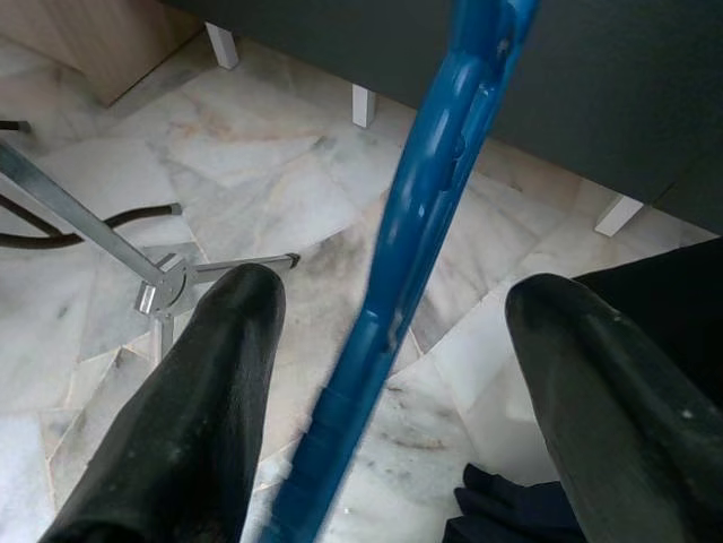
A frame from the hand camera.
Q: distance between point (94, 128) and point (508, 412)?
Options: 1.050 meters | 4.333 meters | 2.133 meters
Answer:
1.050 meters
What is the distance between the camera and point (106, 20)?
Options: 0.477 meters | 0.946 meters | 0.121 meters | 0.240 meters
Answer:
0.946 meters
What's the range from the camera to point (693, 117)?
Options: 0.172 meters | 0.094 meters | 0.314 meters | 0.571 meters
Answer:
0.571 meters
What is the distance between the camera and point (508, 412)?
Options: 0.772 meters | 0.371 meters | 0.178 meters | 0.086 meters
Answer:
0.772 meters
I want the one farther from the camera, point (357, 368) or point (346, 128).
Options: point (357, 368) | point (346, 128)
Answer:
point (346, 128)
Distance of point (94, 128) from camera < 0.42 meters?
Options: Yes | No
Answer:
No
please estimate depth for point (232, 149)
Options: 1.001 meters | 2.021 meters | 0.496 meters
Answer:
1.001 meters
